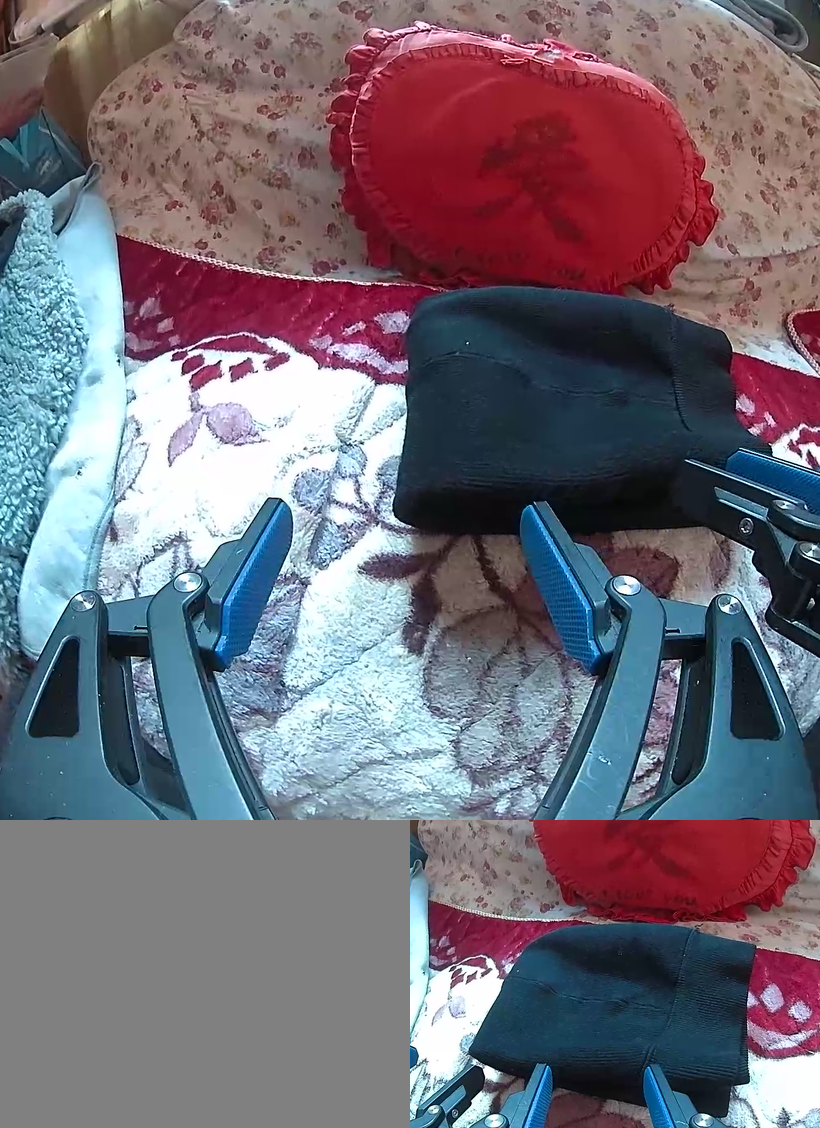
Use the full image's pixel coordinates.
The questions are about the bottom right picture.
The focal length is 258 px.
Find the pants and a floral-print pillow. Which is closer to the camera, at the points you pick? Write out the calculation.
Pants: pixel (617, 1006), depth: about 18.5 cm
Floral-print pillow: pixel (491, 835), depth: about 47.6 cm
Comparison: 18.5 < 47.6
Answer: pants
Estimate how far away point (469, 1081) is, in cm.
14.0
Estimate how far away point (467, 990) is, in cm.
32.8
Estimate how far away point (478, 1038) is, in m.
0.198
